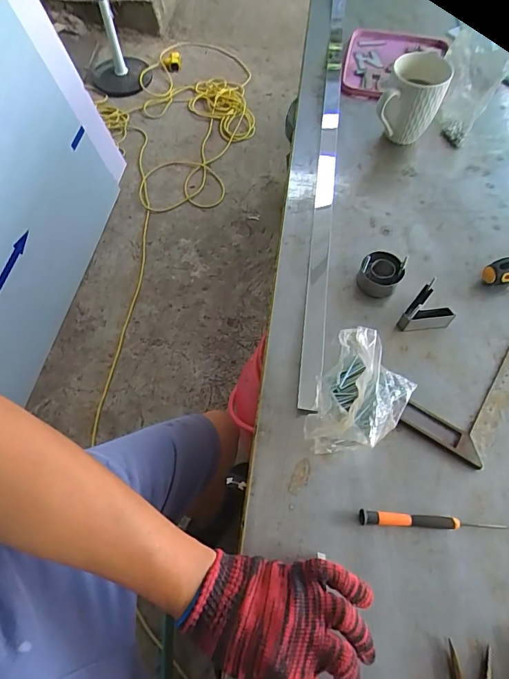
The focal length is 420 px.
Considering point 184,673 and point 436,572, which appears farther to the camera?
point 184,673

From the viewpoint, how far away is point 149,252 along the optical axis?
5.044ft

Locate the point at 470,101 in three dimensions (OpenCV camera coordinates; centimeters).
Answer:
(35.5, -39.1, 69.9)

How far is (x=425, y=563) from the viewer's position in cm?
40.8

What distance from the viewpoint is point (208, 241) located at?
61.39 inches

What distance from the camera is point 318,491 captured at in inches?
17.35

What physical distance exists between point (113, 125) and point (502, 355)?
1835mm

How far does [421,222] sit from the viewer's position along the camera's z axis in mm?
607

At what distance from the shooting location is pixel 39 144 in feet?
4.462

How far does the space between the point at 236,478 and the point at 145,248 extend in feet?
2.873

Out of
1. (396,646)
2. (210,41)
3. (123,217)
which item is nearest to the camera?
(396,646)

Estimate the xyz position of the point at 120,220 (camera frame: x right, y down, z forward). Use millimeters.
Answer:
(-500, -444, 1582)

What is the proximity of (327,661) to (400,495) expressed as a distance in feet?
0.578

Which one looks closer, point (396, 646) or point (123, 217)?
point (396, 646)

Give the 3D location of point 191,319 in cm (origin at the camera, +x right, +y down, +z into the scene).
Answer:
(-21.2, -6.8, 142.8)

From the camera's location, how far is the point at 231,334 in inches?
54.25

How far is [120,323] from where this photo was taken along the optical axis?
4.608ft

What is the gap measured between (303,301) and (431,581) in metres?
0.327

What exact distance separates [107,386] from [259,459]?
3.116 ft

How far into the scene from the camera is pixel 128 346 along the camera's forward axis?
1.360 metres

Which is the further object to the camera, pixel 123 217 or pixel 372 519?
pixel 123 217

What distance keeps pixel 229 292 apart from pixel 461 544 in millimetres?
1135

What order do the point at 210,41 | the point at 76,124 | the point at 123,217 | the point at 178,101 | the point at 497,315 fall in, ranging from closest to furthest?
1. the point at 497,315
2. the point at 76,124
3. the point at 123,217
4. the point at 178,101
5. the point at 210,41
